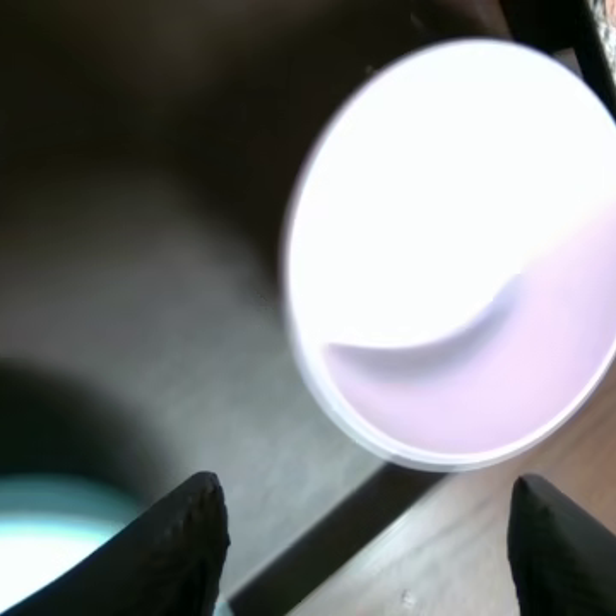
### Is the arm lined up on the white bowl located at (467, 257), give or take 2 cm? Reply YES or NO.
NO

